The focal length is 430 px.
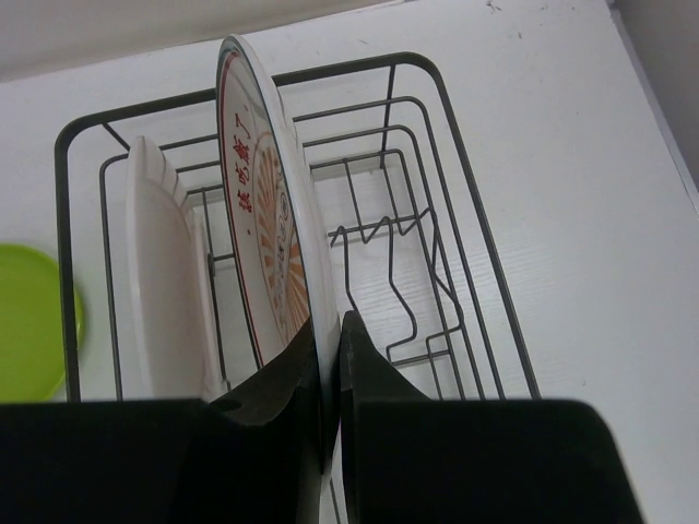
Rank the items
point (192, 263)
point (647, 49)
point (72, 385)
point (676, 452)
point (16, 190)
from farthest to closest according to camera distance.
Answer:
1. point (647, 49)
2. point (16, 190)
3. point (676, 452)
4. point (72, 385)
5. point (192, 263)

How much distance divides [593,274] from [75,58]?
1.686 feet

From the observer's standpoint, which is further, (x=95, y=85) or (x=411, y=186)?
(x=95, y=85)

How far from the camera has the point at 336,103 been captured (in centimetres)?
39.6

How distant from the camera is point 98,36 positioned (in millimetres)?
394

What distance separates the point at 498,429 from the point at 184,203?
214 millimetres

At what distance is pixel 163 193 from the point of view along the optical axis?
7.74 inches

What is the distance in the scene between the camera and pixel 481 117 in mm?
390

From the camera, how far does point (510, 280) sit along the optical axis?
1.168ft

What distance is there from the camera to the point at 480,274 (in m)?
0.358

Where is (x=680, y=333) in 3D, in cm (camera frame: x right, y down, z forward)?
(26.5, 5.5, 34.3)

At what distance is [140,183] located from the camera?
0.179 m

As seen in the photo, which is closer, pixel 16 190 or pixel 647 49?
pixel 16 190

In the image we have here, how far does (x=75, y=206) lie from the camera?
0.379 m

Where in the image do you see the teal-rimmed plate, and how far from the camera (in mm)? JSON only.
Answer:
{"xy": [258, 207], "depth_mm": 206}

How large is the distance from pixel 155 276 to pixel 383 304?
0.706 ft

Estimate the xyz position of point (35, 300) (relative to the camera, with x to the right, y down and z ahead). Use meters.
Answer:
(-0.262, 0.030, 0.354)

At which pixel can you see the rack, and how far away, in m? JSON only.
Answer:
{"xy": [329, 71], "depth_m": 0.277}

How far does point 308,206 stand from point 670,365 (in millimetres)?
362
